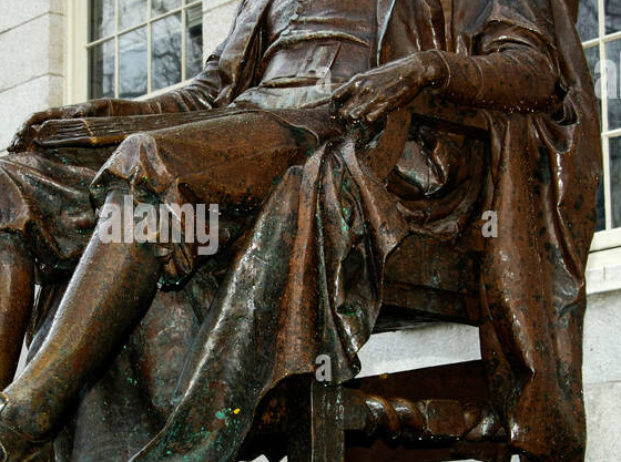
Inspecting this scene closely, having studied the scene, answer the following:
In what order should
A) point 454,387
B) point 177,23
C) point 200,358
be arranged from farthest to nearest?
point 177,23
point 454,387
point 200,358

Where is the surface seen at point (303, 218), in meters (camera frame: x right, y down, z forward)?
(-0.02, -0.03, 4.03)

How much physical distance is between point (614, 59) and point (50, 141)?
2.96 metres

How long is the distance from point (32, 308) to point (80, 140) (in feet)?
1.47

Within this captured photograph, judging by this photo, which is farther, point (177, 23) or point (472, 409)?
point (177, 23)

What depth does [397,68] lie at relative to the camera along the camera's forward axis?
4171mm

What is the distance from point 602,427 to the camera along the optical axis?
624 cm

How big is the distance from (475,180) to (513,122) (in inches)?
7.0

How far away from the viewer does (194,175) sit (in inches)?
154

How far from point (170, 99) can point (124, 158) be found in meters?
1.13

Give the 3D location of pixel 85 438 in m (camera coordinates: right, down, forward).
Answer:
(-0.54, 0.50, 4.12)

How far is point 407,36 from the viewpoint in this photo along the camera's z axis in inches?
187

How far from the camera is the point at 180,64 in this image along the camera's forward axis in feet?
29.9

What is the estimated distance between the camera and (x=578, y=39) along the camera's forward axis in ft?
15.6

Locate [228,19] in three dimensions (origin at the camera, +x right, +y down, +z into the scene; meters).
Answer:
(-0.39, -1.01, 8.23)

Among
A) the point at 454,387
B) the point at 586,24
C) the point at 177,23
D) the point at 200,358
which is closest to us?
the point at 200,358

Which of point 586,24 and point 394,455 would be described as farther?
point 586,24

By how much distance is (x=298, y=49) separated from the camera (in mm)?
4859

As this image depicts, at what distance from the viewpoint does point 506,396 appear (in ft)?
14.4

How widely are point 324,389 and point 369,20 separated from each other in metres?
1.29

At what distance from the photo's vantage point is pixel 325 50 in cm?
479

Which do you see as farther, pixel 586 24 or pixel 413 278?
pixel 586 24

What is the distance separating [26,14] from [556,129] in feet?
18.7
